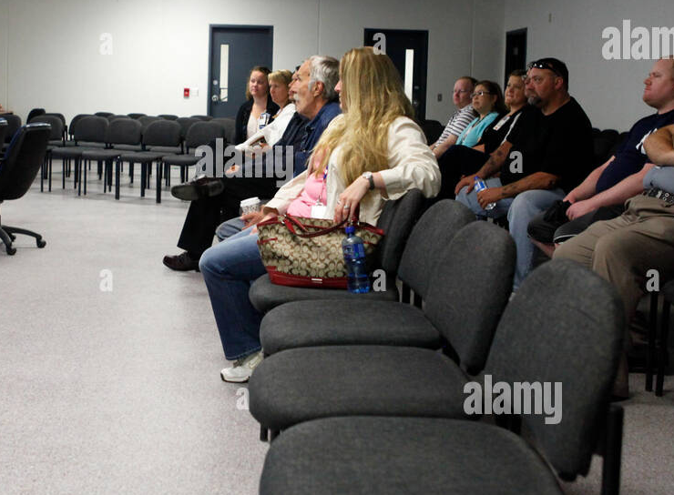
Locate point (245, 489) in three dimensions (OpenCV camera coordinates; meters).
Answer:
(-0.25, 0.65, 2.18)

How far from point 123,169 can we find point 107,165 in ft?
6.96

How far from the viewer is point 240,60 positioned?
1186 centimetres

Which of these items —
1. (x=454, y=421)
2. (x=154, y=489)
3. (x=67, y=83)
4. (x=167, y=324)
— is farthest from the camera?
(x=67, y=83)

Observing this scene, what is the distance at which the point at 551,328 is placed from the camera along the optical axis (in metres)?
1.50

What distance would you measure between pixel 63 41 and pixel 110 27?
727 mm

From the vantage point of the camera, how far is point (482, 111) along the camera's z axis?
5.84 metres

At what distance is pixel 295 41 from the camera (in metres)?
11.8

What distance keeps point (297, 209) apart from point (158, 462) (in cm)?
108

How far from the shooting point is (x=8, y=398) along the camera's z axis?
108 inches

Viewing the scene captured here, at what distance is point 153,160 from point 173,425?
5802 mm

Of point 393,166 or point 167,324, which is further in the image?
point 167,324

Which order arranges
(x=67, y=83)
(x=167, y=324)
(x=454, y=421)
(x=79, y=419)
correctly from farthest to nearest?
(x=67, y=83) > (x=167, y=324) > (x=79, y=419) > (x=454, y=421)

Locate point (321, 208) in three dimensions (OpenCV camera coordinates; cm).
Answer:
(-6, -14, 290)

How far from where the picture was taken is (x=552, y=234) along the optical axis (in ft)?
12.3

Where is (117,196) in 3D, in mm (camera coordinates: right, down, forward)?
(-2288, -533, 8220)

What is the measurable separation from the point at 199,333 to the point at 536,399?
2.38 metres

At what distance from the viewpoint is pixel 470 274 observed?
193 centimetres

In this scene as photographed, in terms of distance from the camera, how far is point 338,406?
1.67 metres

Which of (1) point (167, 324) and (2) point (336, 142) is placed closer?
(2) point (336, 142)

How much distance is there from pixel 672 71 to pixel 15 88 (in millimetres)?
10146

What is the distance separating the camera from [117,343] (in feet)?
11.3

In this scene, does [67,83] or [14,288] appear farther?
[67,83]
